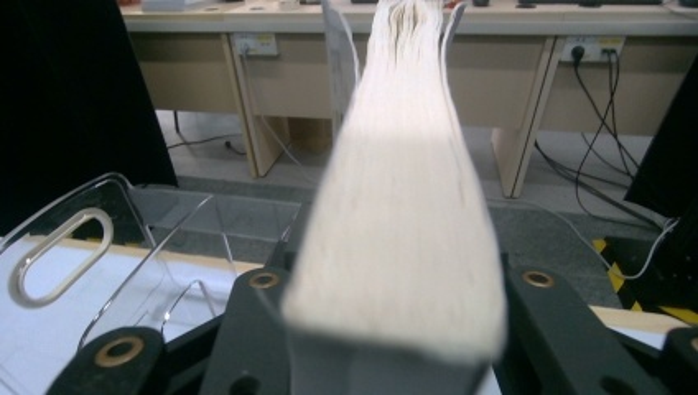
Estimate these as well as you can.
Question: How far is point (x=30, y=329) from me, looking through this camera (meters)?
Answer: About 0.34 meters.

Question: Point (x=209, y=101) closer than 0.6 meters to the lens?
Answer: No.

Question: Guess how far point (x=228, y=104) is from the lens. [meters]
Answer: About 1.56 meters.

Question: In this picture, how far from the camera is point (x=608, y=71) (meters)?
Answer: About 1.18 meters.

Question: am i right that point (x=168, y=51) is further from camera than point (x=466, y=56)
Answer: Yes.

